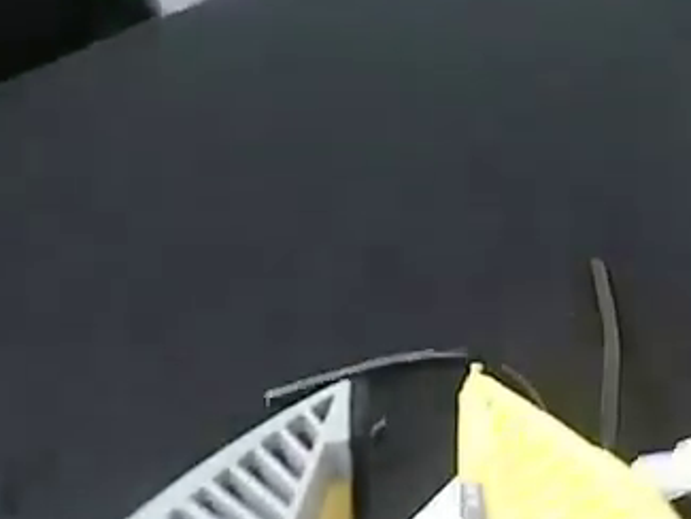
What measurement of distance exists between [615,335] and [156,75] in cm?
25.2

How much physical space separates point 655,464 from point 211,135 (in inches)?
9.21

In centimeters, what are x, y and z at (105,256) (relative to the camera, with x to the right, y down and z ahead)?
(-8.8, -0.1, 36.1)

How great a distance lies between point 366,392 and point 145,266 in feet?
0.343

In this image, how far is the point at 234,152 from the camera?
39.2 cm

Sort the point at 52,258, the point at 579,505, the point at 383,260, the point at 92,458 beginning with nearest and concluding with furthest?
the point at 579,505
the point at 92,458
the point at 383,260
the point at 52,258

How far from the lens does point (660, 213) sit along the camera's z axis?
32.3 cm

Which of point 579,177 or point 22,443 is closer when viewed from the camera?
point 22,443

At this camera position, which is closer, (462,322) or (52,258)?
(462,322)

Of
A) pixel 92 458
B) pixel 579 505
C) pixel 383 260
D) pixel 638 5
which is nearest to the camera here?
pixel 579 505

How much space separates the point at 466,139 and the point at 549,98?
0.129 feet

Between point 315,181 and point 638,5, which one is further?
point 638,5

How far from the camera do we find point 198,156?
394 millimetres

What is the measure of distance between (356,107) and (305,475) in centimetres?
30.3

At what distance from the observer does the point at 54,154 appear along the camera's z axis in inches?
16.32

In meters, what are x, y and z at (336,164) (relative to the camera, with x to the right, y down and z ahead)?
(-0.003, -0.037, 0.374)

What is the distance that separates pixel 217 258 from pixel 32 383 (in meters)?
0.073

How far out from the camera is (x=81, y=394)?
1.037ft

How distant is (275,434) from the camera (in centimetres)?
11.4

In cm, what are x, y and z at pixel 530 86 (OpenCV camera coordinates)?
(7.5, -7.0, 38.7)

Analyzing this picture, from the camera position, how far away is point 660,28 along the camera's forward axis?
39.8cm

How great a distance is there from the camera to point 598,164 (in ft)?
1.134

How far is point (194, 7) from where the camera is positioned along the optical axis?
0.482 metres
